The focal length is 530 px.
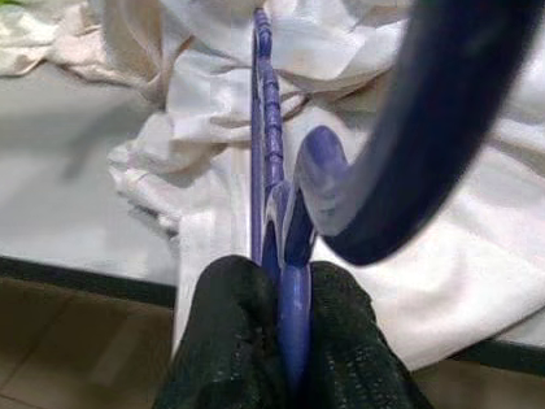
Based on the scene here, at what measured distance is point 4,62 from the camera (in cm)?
51.3

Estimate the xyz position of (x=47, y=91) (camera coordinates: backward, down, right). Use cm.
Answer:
(-45.9, -10.1, -20.2)

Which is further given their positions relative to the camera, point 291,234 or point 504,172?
point 504,172

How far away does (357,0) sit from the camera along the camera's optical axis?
238mm

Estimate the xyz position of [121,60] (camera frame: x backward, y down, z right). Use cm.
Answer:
(-31.4, -8.7, -9.1)

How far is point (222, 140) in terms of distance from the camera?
262 millimetres

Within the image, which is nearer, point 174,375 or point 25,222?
point 174,375

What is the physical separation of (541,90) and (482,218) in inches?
2.28

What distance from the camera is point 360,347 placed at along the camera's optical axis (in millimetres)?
67

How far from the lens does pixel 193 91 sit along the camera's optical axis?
265mm

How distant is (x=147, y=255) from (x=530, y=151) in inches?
7.29

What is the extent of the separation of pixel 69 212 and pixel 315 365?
0.892 ft

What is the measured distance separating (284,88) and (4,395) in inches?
39.80

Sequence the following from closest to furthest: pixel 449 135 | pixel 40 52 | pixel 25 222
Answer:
pixel 449 135 < pixel 25 222 < pixel 40 52

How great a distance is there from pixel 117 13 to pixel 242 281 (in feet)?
0.831

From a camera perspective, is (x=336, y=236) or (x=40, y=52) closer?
(x=336, y=236)

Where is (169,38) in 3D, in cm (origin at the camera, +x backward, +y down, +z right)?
(-27.2, -8.6, -5.4)

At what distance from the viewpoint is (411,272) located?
21.1cm

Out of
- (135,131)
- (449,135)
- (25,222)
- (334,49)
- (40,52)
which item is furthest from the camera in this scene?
(40,52)

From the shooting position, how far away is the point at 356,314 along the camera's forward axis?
0.072 m

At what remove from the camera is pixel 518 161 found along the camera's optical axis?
0.237 meters

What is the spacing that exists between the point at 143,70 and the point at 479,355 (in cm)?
23.3

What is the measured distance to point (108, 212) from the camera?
0.989ft
